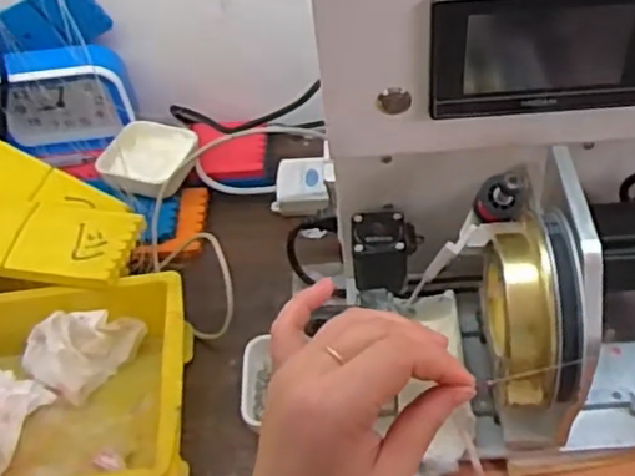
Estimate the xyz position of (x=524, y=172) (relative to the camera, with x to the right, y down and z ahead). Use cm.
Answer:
(15.7, -4.9, 55.3)

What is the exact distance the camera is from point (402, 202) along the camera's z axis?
0.589 meters

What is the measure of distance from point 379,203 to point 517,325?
0.191m

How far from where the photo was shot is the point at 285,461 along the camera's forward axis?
1.042 ft

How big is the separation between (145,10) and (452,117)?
0.411 meters

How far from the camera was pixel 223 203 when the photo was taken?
2.480 ft

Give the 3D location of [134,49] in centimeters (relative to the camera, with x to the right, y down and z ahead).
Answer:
(-18.6, -19.3, 77.7)

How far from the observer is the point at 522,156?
56.0 cm

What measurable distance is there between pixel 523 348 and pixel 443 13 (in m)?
0.197

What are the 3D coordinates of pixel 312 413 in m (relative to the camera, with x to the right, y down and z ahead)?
(-0.002, 0.074, 0.314)

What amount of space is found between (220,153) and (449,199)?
0.270m

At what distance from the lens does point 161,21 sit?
0.761 metres

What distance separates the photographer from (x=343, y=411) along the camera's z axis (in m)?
0.317

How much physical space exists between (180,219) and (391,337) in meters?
0.432

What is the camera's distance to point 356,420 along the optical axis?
31.9cm

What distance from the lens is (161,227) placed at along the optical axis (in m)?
0.718

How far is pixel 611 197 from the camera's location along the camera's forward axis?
1.830 feet

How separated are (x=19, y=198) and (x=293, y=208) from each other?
24.8 centimetres
